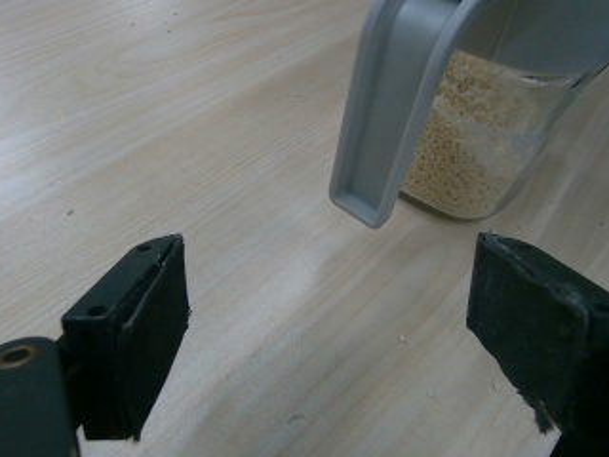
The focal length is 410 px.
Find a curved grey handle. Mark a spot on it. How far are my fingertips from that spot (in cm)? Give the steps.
Where the fingertips would meet: at (332, 256), depth: about 11.4 cm
Curved grey handle: at (413, 27), depth: about 9.8 cm
Forward = object depth - fingertip depth = 9.8 - 11.4 = -1.6 cm
Right of the fingertips: about 1.8 cm
Down from the fingertips: about -5.6 cm
Total distance = sqrt(forward^2 + right^2 + down^2) = sqrt((-1.6)^2 + 1.8^2 + (-5.6)^2) = 6.1 cm
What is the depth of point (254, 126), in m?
0.20
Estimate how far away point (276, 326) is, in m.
0.14
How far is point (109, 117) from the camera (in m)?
0.20
